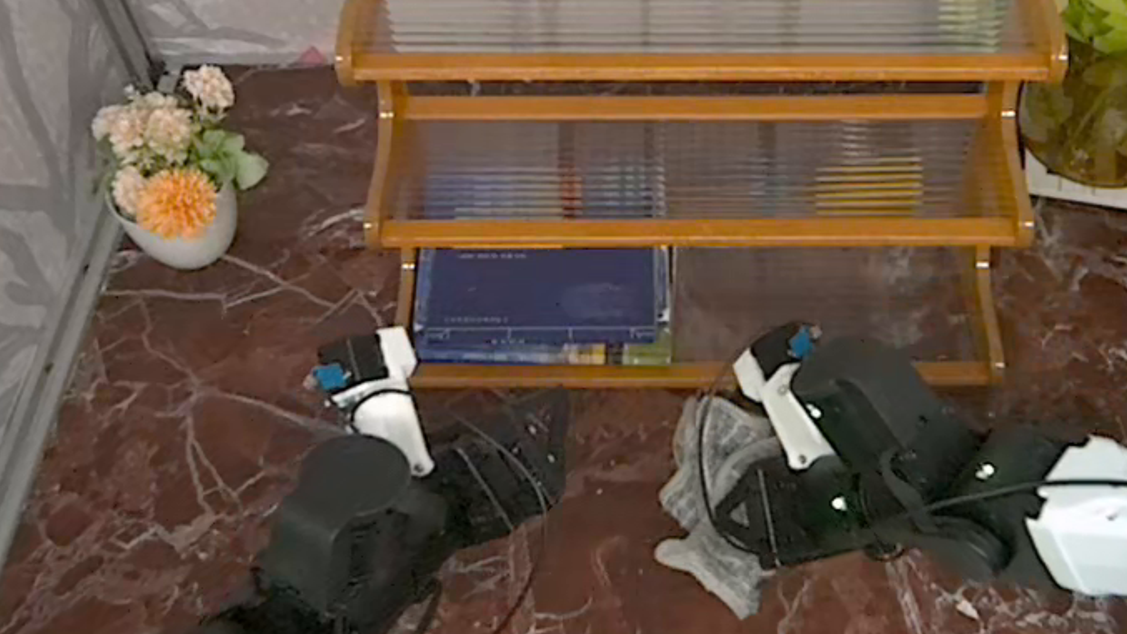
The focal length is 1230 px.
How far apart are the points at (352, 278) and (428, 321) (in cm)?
12.0
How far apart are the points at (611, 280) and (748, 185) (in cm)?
17.9
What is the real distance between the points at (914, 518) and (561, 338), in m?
0.408
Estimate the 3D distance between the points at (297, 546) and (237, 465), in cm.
40.8
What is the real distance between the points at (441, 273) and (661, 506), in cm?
27.3
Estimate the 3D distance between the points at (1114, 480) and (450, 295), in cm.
58.1
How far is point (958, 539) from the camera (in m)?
0.626
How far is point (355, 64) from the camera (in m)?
0.821
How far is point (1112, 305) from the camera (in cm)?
105.8
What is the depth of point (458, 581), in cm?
89.8
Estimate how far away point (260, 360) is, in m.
1.020
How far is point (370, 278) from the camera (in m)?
1.072
